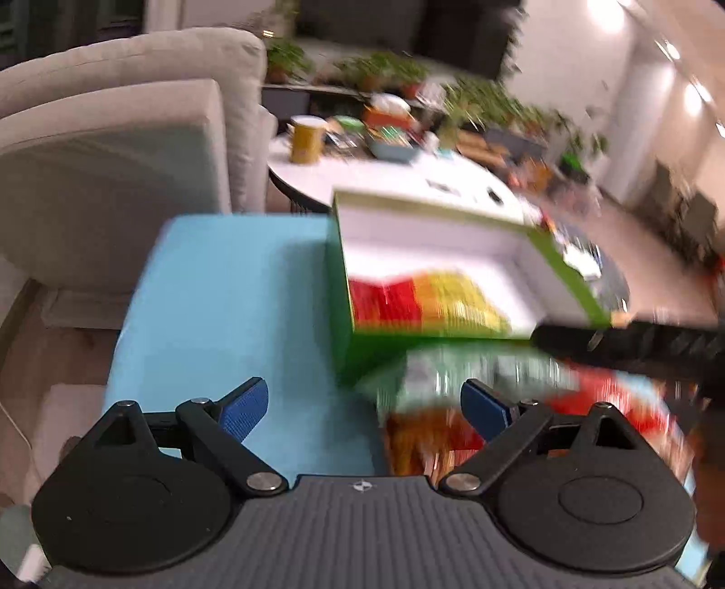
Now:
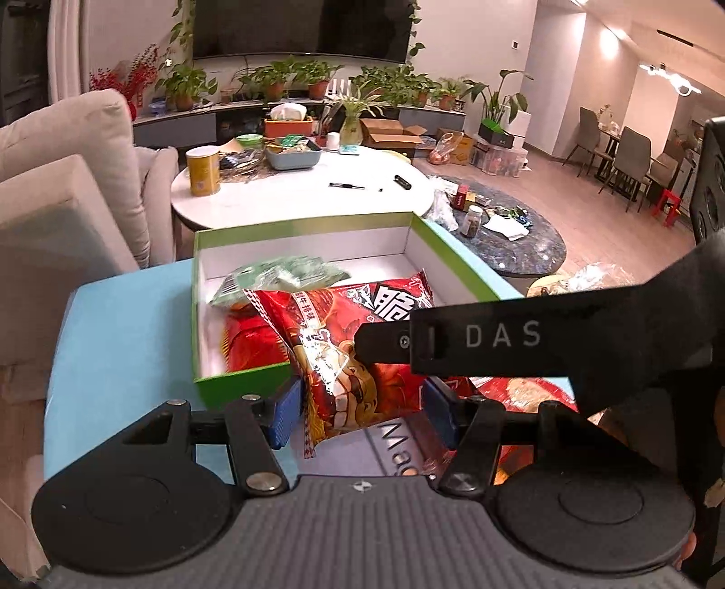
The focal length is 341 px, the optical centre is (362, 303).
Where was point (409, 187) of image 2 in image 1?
[500, 203]
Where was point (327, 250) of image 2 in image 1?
[449, 239]
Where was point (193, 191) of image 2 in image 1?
[293, 158]
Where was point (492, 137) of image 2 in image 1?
[570, 171]
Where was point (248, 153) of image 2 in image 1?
[349, 136]
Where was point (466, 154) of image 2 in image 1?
[542, 184]
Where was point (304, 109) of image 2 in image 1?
[406, 105]
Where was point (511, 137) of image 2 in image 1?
[587, 176]
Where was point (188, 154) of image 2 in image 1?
[295, 121]
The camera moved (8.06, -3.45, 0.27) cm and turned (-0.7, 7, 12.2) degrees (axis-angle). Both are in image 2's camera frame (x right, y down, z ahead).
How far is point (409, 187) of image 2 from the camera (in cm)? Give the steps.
Match in image 1: (500, 203)
Lens distortion: too large to triangulate
Depth by eye ≈ 89.5 cm
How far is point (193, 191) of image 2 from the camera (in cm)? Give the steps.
Match in image 1: (293, 158)
Lens distortion: too large to triangulate
Depth by eye ≈ 74.8 cm
